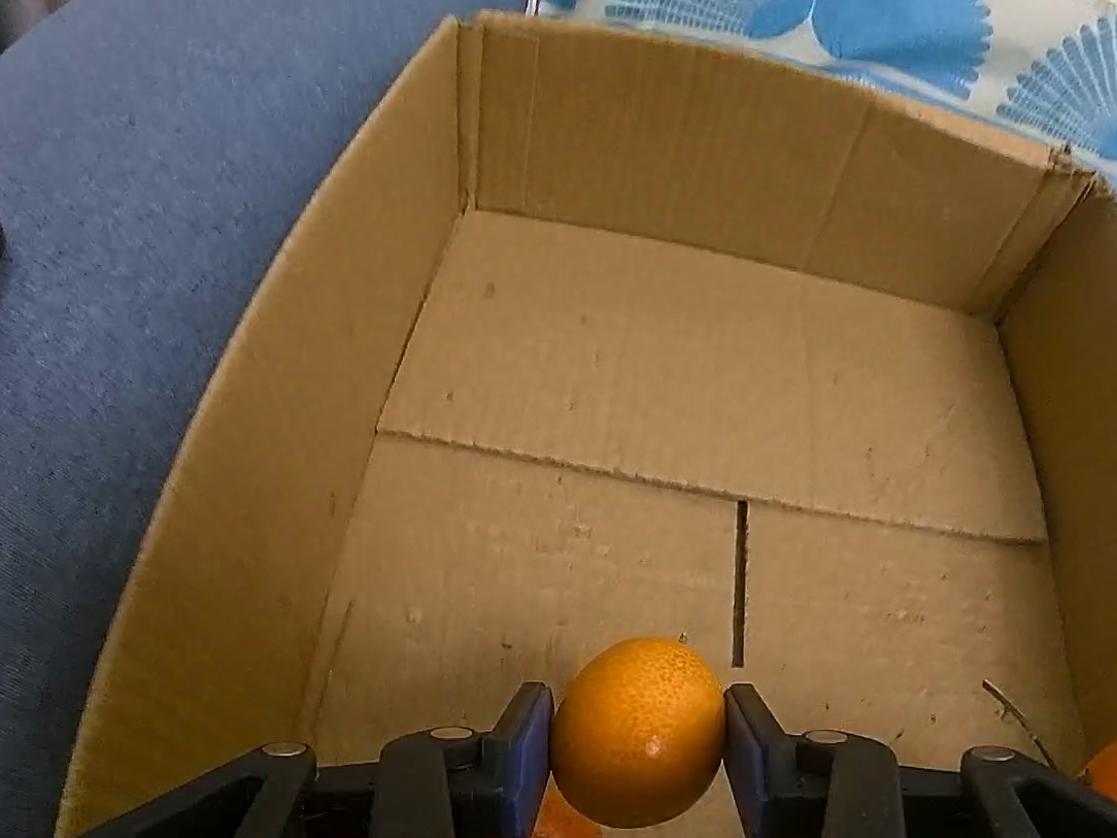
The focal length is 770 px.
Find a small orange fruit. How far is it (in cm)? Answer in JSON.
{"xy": [638, 736], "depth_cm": 12.4}
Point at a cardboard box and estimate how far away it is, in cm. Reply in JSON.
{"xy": [780, 368], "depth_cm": 31.0}
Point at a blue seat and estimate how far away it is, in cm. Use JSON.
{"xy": [150, 140], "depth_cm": 16.6}
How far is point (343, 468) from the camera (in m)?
0.232
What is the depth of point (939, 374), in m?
0.323
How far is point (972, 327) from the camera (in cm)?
34.2
